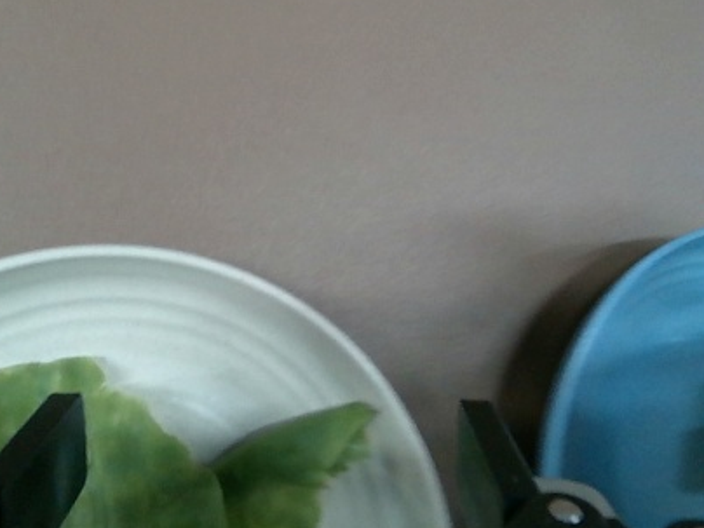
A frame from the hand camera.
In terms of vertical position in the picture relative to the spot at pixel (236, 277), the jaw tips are further down.
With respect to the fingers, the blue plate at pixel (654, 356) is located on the right.
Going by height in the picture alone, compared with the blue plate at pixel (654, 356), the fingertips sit lower.
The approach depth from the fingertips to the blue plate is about 3.4 in.
